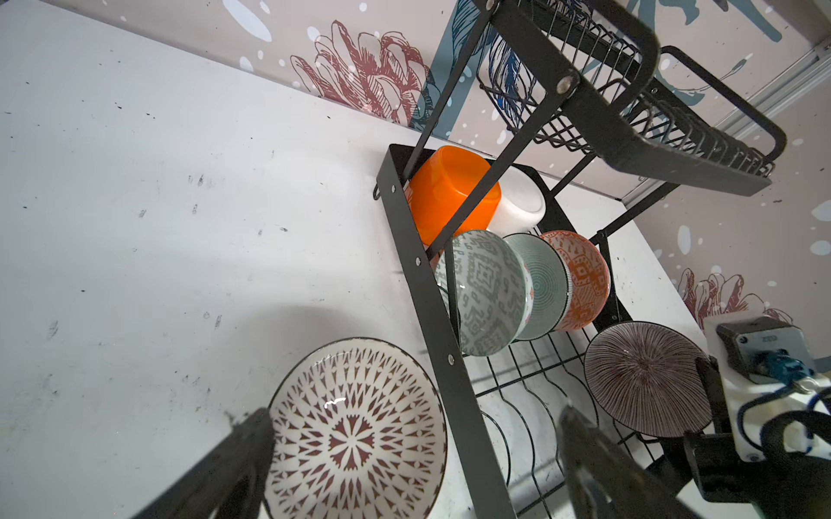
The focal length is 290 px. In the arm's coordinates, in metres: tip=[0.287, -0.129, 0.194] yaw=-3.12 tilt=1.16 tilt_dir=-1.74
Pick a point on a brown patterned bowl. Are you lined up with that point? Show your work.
Brown patterned bowl: pixel (355, 436)
Where the gripper would land if it went straight down: (324, 461)
Error right in the image ~ 0.020 m
Error up in the image ~ 0.016 m
Image right, in the arm's axes = (cos(yaw), sin(yaw)) = (cos(-3.12), sin(-3.12)) = (-1.000, -0.022)
Image up, in the arm's axes = (-sin(yaw), cos(yaw)) = (0.022, -1.000)
Move = error right * image right + error up * image up = 0.020 * (-1.000, -0.022) + 0.016 * (0.022, -1.000) = (-0.020, -0.016) m
Goal = tip + move = (0.287, -0.129) + (-0.020, -0.016) = (0.267, -0.145) m
Length of the move = sqrt((-0.020)**2 + (-0.016)**2) = 0.026 m
Lined up (within 0.02 m)? 0.026 >= 0.02, so no
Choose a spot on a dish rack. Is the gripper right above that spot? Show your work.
Dish rack: pixel (429, 305)
Where the gripper would land if it went straight down: (324, 461)
Error right in the image ~ 0.076 m
Error up in the image ~ 0.118 m
Image right, in the arm's axes = (cos(yaw), sin(yaw)) = (cos(-3.12), sin(-3.12)) = (-1.000, -0.022)
Image up, in the arm's axes = (-sin(yaw), cos(yaw)) = (0.022, -1.000)
Move = error right * image right + error up * image up = 0.076 * (-1.000, -0.022) + 0.118 * (0.022, -1.000) = (-0.073, -0.120) m
Goal = tip + move = (0.287, -0.129) + (-0.073, -0.120) = (0.214, -0.249) m
Length of the move = sqrt((-0.073)**2 + (-0.120)**2) = 0.140 m
Lined up (within 0.02 m)? 0.140 >= 0.02, so no
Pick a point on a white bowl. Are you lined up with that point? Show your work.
White bowl: pixel (522, 202)
Where the gripper would land if it went straight down: (324, 461)
Error right in the image ~ 0.212 m
Error up in the image ~ 0.283 m
Image right, in the arm's axes = (cos(yaw), sin(yaw)) = (cos(-3.12), sin(-3.12)) = (-1.000, -0.022)
Image up, in the arm's axes = (-sin(yaw), cos(yaw)) = (0.022, -1.000)
Move = error right * image right + error up * image up = 0.212 * (-1.000, -0.022) + 0.283 * (0.022, -1.000) = (-0.206, -0.288) m
Goal = tip + move = (0.287, -0.129) + (-0.206, -0.288) = (0.081, -0.417) m
Length of the move = sqrt((-0.206)**2 + (-0.288)**2) = 0.354 m
Lined up (within 0.02 m)? 0.354 >= 0.02, so no
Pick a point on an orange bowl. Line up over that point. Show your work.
Orange bowl: pixel (449, 193)
Where the gripper would land if it went straight down: (324, 461)
Error right in the image ~ 0.082 m
Error up in the image ~ 0.227 m
Image right, in the arm's axes = (cos(yaw), sin(yaw)) = (cos(-3.12), sin(-3.12)) = (-1.000, -0.022)
Image up, in the arm's axes = (-sin(yaw), cos(yaw)) = (0.022, -1.000)
Move = error right * image right + error up * image up = 0.082 * (-1.000, -0.022) + 0.227 * (0.022, -1.000) = (-0.077, -0.229) m
Goal = tip + move = (0.287, -0.129) + (-0.077, -0.229) = (0.210, -0.358) m
Length of the move = sqrt((-0.077)**2 + (-0.229)**2) = 0.242 m
Already lined up (within 0.02 m)? 0.242 >= 0.02, so no
